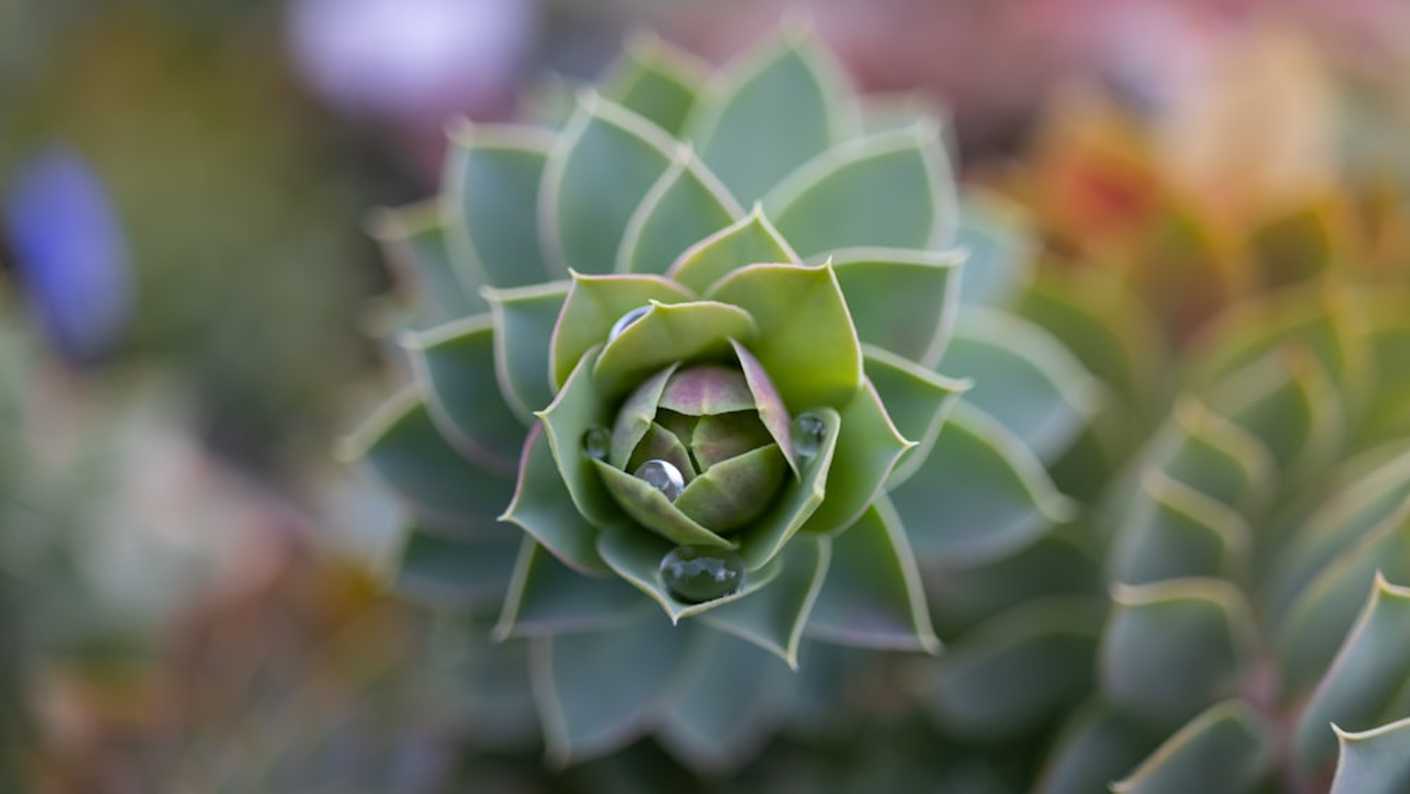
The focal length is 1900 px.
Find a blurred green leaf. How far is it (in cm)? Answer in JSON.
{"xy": [869, 196], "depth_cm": 13.4}
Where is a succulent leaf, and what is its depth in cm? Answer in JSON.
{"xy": [647, 571], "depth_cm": 12.0}
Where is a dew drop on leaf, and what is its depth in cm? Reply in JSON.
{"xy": [701, 573], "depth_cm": 11.7}
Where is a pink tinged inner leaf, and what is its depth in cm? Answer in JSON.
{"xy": [767, 404], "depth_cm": 11.6}
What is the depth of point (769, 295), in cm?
11.9
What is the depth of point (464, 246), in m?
0.139
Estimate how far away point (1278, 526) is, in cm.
15.1
